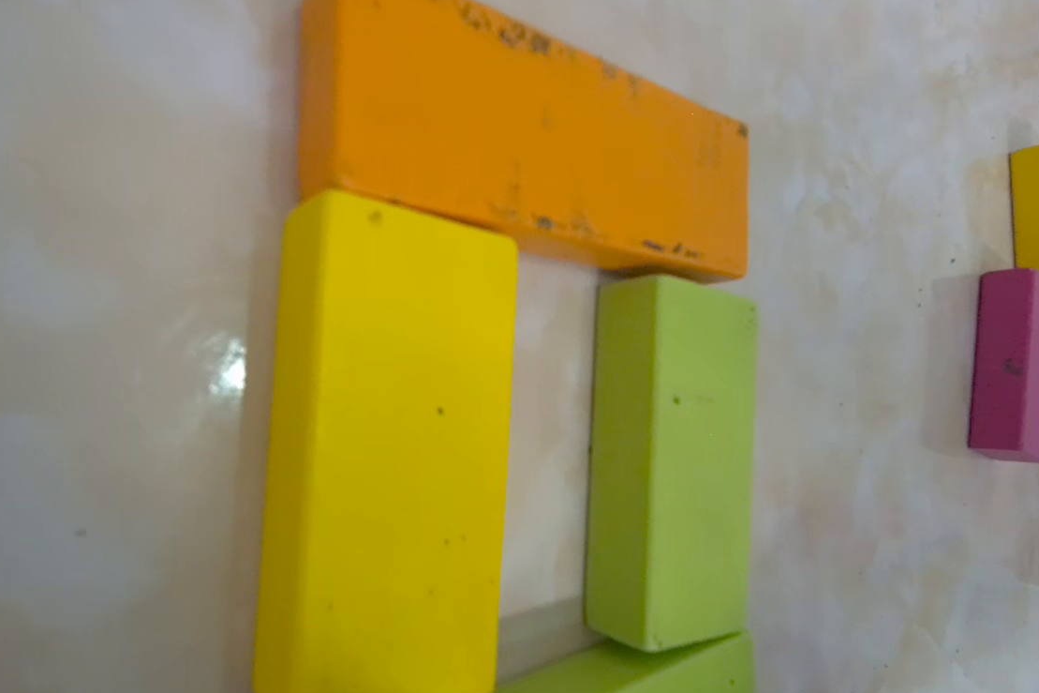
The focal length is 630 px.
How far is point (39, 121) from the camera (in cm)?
7.0
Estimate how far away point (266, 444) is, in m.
0.084
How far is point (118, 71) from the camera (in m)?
0.075
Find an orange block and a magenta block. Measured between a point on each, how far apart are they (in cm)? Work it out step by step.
Orange block: pixel (463, 119), depth ≈ 8.5 cm
Magenta block: pixel (1018, 295), depth ≈ 21.7 cm
Offset in the image plane ≈ 19.5 cm
Depth offset = 21.7 - 8.5 = 13.2 cm
Total distance = √(offset in the image plane² + depth offset²) = √(19.5² + 13.2²) = 23.5 cm
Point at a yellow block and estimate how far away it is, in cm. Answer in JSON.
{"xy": [381, 557], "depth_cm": 7.8}
